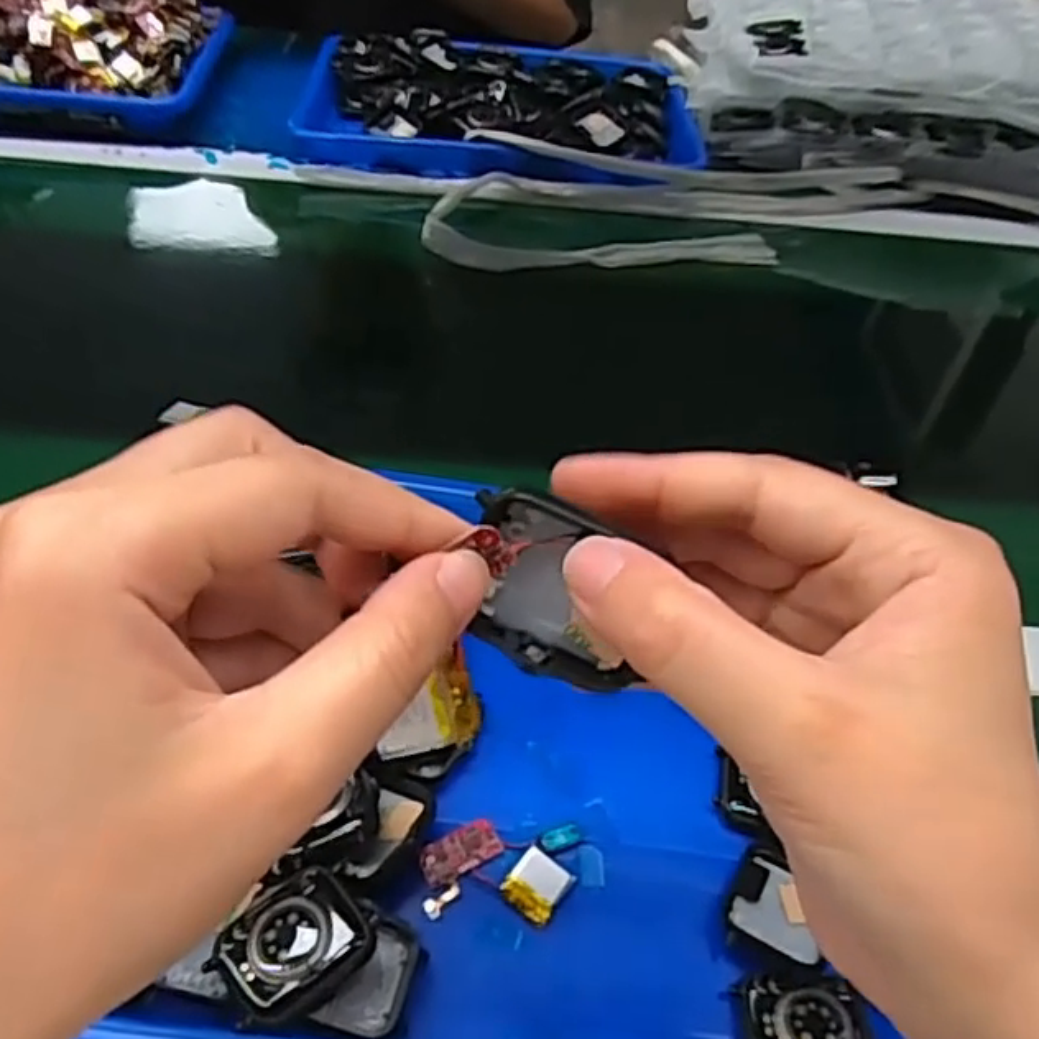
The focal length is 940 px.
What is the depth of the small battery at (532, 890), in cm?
32.4
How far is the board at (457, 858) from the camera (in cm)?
33.0
